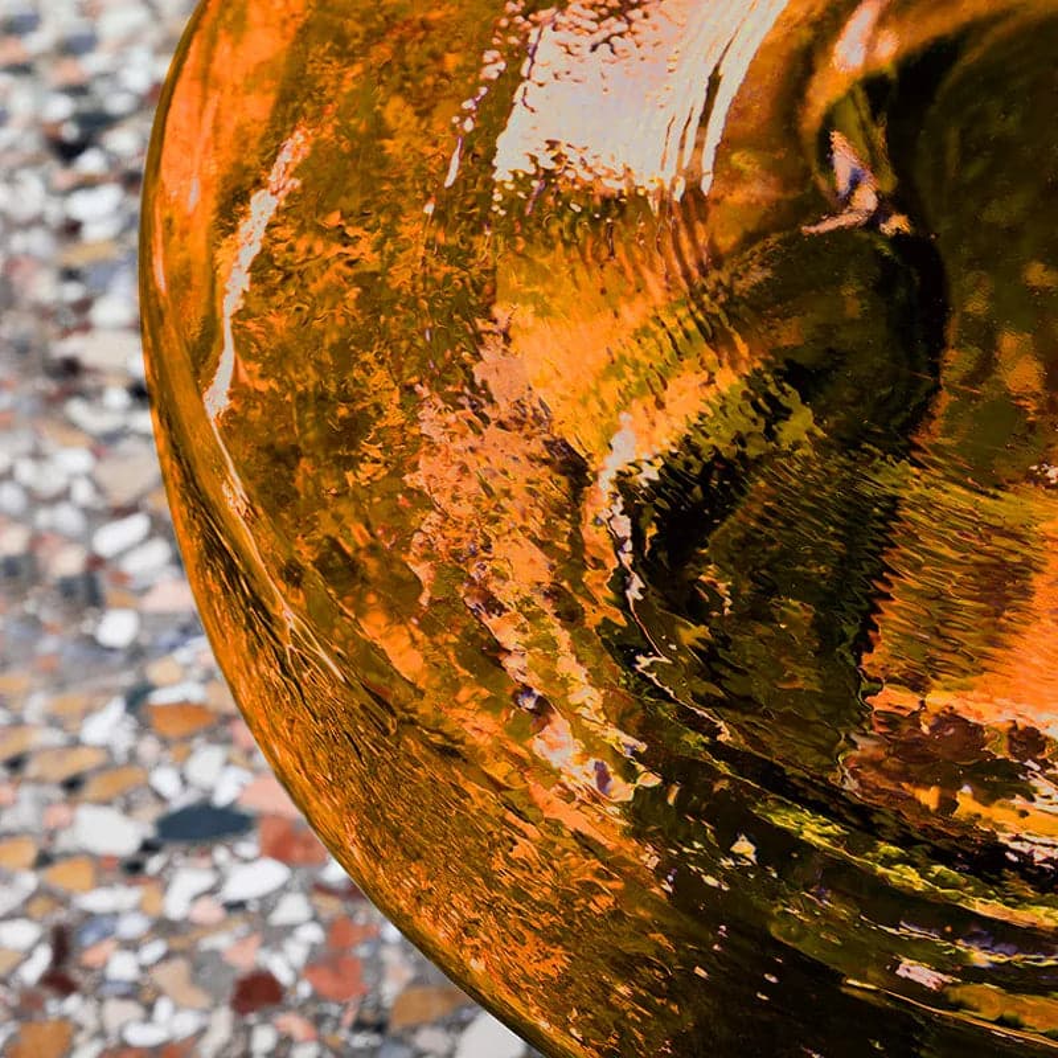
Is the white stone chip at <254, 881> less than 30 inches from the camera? yes
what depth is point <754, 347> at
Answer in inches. It's 9.2 inches away.
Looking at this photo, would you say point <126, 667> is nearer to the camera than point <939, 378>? no
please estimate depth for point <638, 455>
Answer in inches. The depth is 9.0 inches.
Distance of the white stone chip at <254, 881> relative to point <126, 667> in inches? About 1.7 inches.
